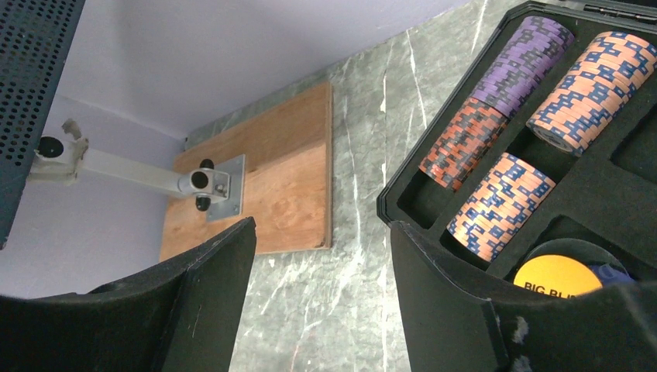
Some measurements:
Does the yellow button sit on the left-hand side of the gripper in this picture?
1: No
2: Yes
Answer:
1
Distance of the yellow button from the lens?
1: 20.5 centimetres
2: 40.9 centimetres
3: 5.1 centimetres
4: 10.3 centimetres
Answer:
1
